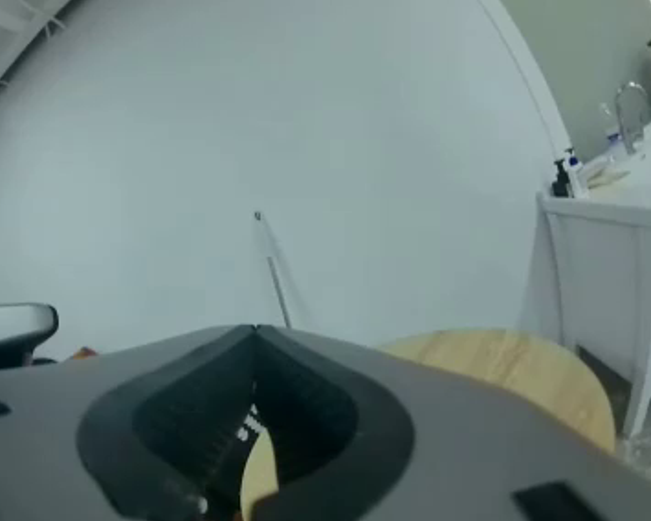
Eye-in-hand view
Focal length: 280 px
Measured from the camera, point (x=138, y=87) is 86.2 cm away.
How much farther point (x=21, y=197) is than point (x=516, y=136) from the camera: 24.0 cm.
From the lens, point (x=186, y=98) is about 86.8 cm away.
From the viewpoint of this photo, point (x=231, y=167) is 93.0 cm away.
The estimated depth of point (x=356, y=235) from the camera is 96.0 cm.
